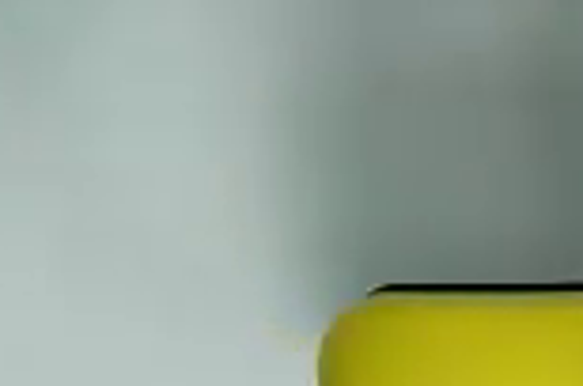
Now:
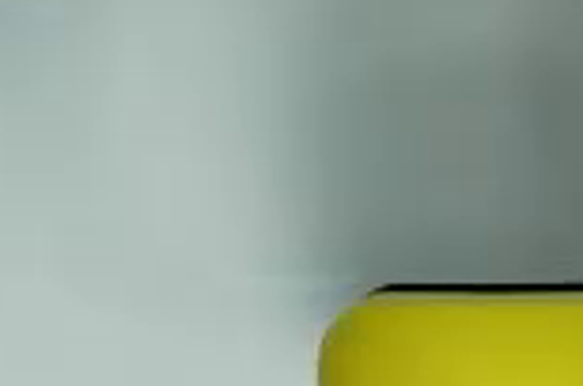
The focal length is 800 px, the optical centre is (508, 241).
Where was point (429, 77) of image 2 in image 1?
[426, 81]
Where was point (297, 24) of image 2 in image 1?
[294, 28]
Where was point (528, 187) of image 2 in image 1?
[524, 190]
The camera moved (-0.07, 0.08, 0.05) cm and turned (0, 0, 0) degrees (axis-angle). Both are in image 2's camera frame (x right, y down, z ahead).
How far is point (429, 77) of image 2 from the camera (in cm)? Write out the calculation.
In image 1: (426, 81)
Lens distortion: small
Without the rotation = (426, 81) rotated by (0, 0, 0) degrees = (426, 81)
Shift in y = 81 - 77 = 4 px, too small to triangulate
Depth ≈ 16.5 cm
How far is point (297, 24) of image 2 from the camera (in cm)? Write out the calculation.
In image 1: (294, 28)
Lens distortion: too large to triangulate
Depth ≈ 16.3 cm
